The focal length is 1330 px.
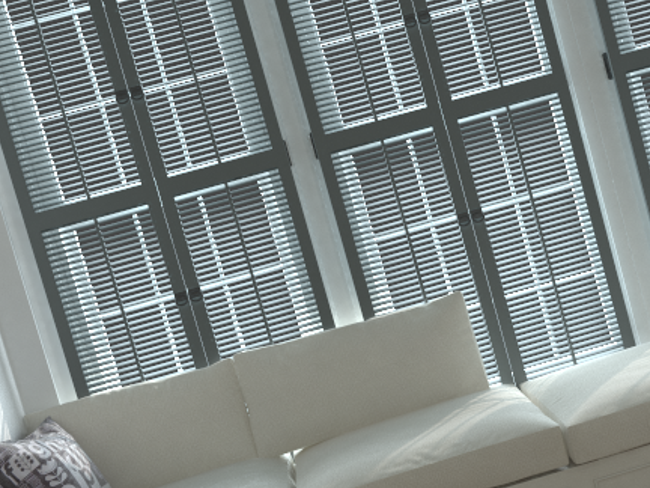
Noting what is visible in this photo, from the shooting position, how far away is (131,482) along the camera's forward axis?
4263 mm

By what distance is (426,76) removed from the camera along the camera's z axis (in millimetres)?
4367

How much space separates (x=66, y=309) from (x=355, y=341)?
0.93 meters

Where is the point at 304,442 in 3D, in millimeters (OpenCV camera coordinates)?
(-63, 633, 4277)

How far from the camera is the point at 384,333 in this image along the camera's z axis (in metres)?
4.31

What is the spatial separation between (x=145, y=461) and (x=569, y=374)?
1370 millimetres

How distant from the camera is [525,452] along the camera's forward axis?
145 inches

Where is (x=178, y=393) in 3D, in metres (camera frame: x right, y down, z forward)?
(-0.46, 0.48, 4.31)

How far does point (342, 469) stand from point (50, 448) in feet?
2.83

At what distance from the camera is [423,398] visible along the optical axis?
4.27 metres

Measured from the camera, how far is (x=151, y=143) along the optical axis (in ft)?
14.3

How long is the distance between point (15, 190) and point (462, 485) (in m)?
1.73

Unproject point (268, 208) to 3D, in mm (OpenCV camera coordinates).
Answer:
(-181, -115, 4378)

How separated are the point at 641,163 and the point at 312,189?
1.10 m

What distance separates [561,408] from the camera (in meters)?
3.86

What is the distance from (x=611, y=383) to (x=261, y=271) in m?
1.27

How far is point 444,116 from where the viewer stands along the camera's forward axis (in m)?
4.38

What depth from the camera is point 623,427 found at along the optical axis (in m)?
3.66
